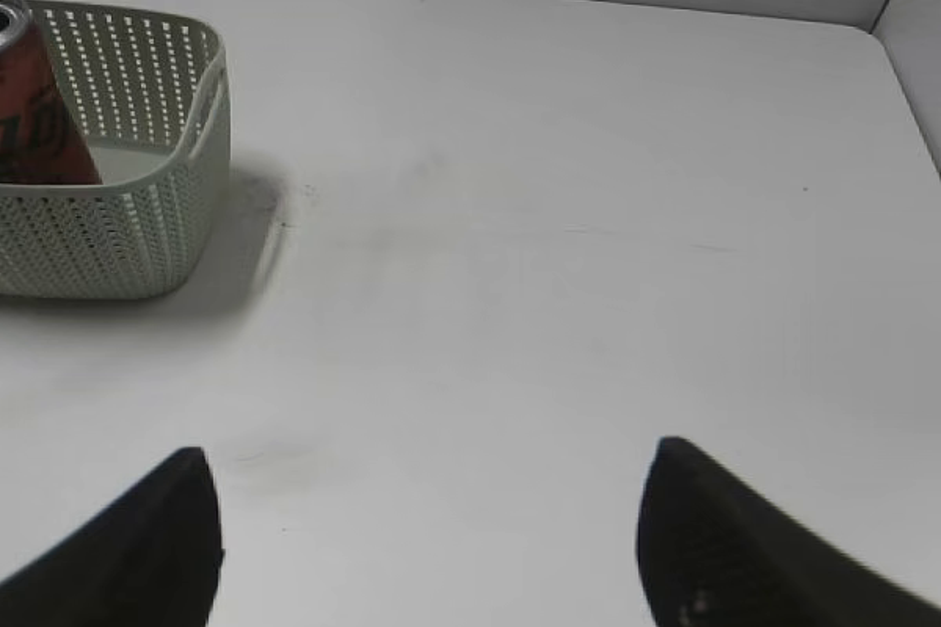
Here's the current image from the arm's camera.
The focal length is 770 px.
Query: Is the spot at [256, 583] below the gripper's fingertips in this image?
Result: yes
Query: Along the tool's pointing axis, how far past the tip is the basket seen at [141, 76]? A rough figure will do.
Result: roughly 0.37 meters
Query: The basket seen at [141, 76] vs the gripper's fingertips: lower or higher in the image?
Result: higher
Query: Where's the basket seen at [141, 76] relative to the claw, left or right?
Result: left
